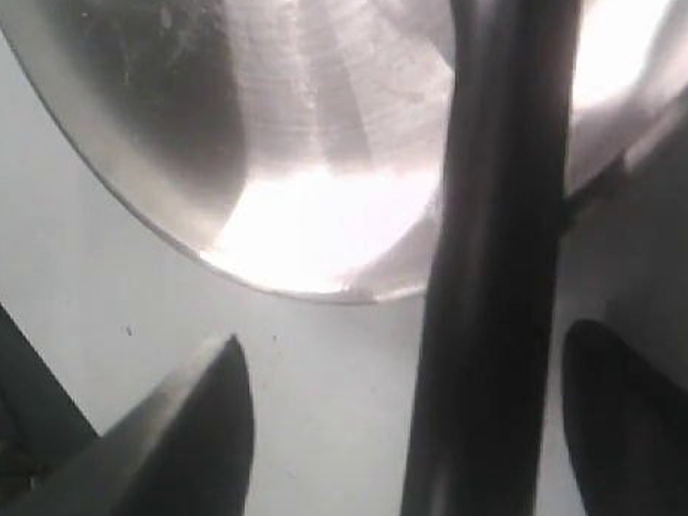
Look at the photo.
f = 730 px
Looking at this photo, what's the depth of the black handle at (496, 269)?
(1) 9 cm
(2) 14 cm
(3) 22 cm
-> (1)
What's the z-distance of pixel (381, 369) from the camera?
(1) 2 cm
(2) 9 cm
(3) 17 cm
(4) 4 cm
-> (3)
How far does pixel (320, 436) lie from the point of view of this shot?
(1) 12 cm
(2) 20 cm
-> (2)
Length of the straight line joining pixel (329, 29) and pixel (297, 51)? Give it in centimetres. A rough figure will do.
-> 1 cm
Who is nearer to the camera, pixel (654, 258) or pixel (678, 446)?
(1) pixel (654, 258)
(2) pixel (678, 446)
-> (2)
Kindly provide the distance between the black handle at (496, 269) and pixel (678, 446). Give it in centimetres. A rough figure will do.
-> 3 cm
